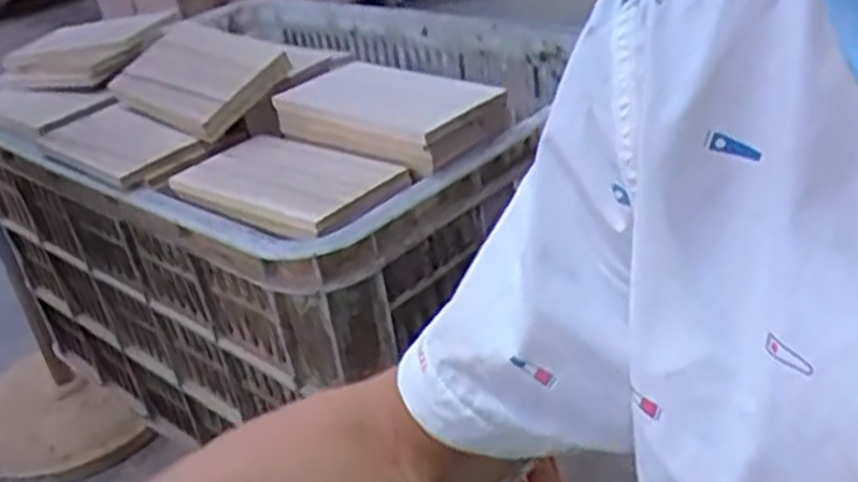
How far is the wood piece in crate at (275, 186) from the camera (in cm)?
58.4
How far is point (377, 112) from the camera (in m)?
0.610
